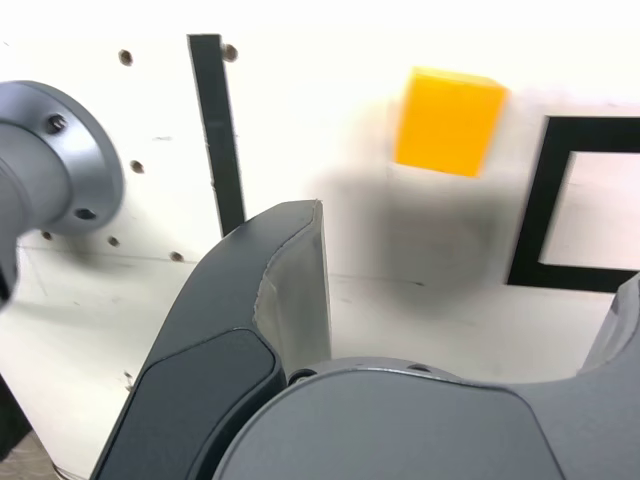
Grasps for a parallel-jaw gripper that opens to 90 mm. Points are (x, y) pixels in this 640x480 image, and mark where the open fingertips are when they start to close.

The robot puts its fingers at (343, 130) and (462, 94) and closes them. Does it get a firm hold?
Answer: No

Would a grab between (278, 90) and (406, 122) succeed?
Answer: No

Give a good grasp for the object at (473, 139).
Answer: [[379, 103], [503, 124]]

